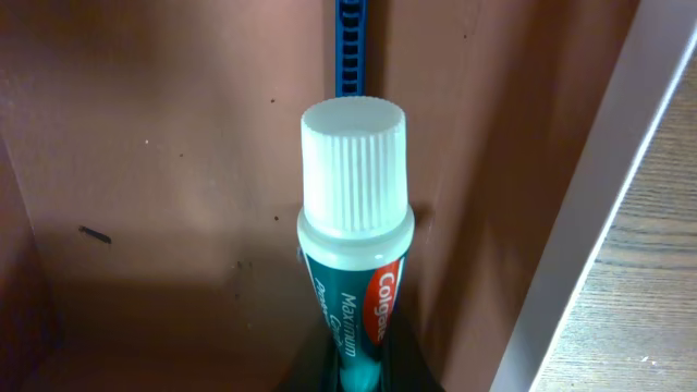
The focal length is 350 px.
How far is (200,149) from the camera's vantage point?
0.15 meters

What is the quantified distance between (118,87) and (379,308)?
13.9 cm

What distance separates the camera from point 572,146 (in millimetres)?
75

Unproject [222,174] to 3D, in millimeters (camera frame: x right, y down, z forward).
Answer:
(-54, -9, 157)

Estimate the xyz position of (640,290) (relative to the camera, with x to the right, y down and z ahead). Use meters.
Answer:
(0.159, 0.051, 0.188)

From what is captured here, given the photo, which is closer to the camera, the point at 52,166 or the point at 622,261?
the point at 52,166

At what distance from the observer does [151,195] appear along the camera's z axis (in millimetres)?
160

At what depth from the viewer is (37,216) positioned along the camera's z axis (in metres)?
0.16

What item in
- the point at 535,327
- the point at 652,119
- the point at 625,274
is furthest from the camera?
the point at 625,274

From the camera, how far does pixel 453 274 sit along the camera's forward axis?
0.467 feet

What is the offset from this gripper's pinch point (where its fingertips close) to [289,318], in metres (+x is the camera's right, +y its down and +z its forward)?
(-0.030, 0.032, 0.096)

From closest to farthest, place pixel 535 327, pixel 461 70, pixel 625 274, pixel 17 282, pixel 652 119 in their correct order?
pixel 652 119 < pixel 535 327 < pixel 461 70 < pixel 17 282 < pixel 625 274

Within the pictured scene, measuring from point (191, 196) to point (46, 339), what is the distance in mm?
113

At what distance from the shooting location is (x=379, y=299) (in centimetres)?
6.5

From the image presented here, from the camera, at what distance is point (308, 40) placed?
0.14 m

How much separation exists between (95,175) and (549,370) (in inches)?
10.55

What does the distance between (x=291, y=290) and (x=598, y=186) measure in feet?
0.48

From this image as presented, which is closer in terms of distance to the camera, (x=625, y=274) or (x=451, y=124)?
(x=451, y=124)

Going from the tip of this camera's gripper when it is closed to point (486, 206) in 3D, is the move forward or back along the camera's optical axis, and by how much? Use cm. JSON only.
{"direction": "forward", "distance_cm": 2.3}

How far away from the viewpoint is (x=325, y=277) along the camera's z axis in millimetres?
63

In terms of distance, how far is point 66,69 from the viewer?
0.452ft

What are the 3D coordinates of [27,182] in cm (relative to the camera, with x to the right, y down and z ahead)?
(-14.2, -0.5, 15.6)

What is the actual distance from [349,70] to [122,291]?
0.524ft

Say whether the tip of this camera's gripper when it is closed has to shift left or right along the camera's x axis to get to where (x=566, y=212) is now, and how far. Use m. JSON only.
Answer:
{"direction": "right", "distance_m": 0.048}

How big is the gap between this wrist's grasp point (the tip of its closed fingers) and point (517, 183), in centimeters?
6.2

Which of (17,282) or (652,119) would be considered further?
(17,282)

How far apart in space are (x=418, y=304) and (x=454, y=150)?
0.266ft
